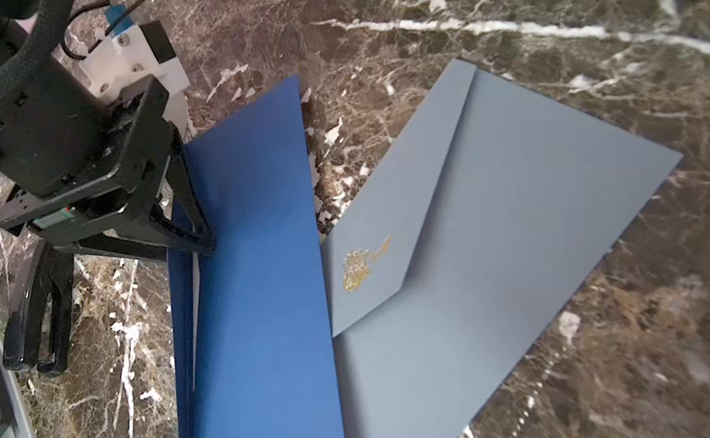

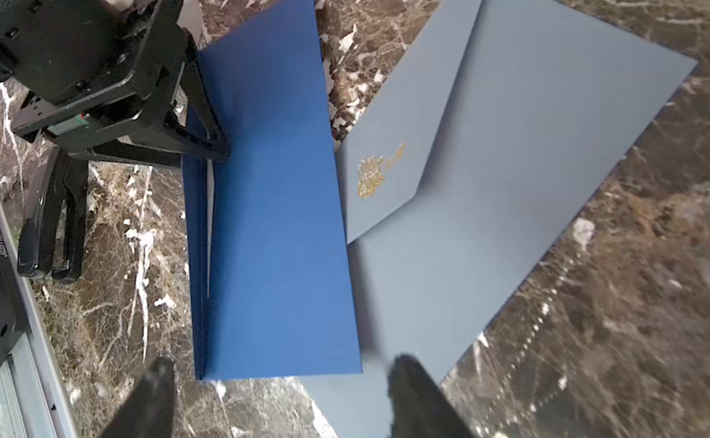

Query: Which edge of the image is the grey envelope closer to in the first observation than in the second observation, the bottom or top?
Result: Bottom
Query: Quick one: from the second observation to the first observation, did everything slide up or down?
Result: Down
